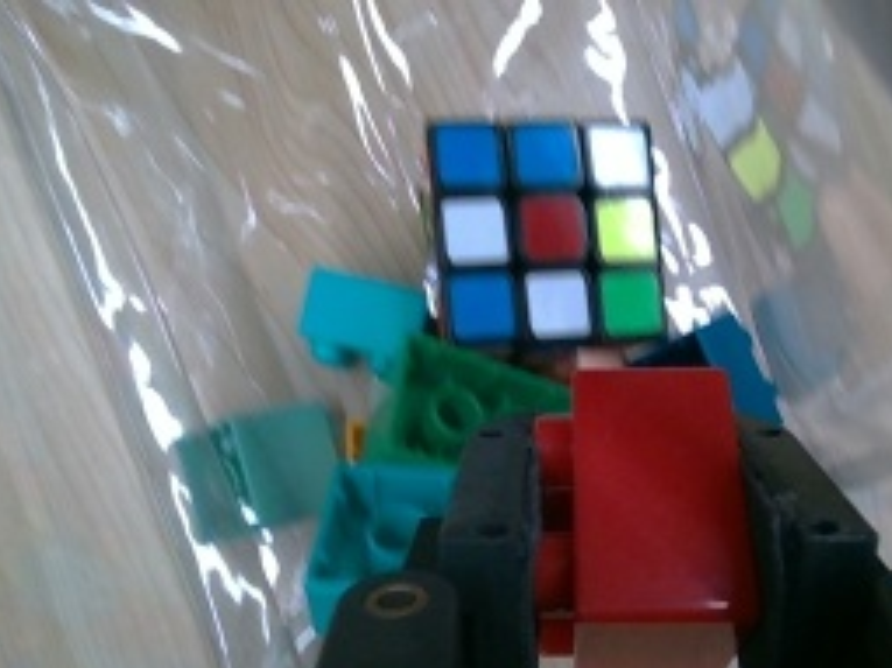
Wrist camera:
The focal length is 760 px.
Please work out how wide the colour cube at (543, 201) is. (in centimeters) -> around 5.5 cm
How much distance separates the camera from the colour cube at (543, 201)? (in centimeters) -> around 18.5 cm
